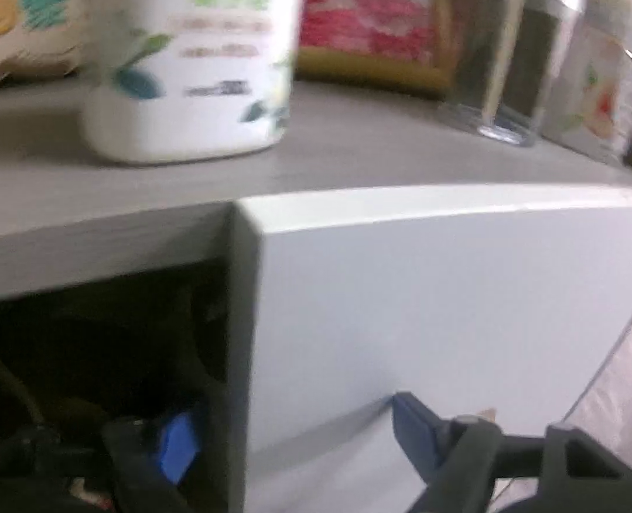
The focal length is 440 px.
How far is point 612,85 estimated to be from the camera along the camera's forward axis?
25.0 centimetres

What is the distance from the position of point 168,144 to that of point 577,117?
0.961 feet

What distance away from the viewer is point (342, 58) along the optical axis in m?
0.28

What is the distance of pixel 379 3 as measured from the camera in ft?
0.95

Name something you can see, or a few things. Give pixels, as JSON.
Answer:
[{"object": "shoe cabinet", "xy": [425, 319]}]

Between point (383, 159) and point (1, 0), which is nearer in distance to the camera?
point (383, 159)

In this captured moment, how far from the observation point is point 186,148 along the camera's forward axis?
0.392 ft

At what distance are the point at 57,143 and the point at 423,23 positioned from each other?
27.8 cm

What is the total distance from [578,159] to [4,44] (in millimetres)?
399

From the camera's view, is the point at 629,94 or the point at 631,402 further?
the point at 631,402

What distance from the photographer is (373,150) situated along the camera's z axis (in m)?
0.15

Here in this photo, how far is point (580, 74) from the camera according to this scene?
0.847 ft

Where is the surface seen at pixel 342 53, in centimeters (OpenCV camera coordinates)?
(1.9, -14.3, 28.3)

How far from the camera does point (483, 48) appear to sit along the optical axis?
0.22 meters

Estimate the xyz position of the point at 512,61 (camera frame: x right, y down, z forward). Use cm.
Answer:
(11.1, -11.3, 21.3)

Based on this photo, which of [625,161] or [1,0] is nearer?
[1,0]

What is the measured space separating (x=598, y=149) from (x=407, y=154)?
22.2 centimetres

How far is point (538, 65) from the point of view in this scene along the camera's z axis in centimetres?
20.9
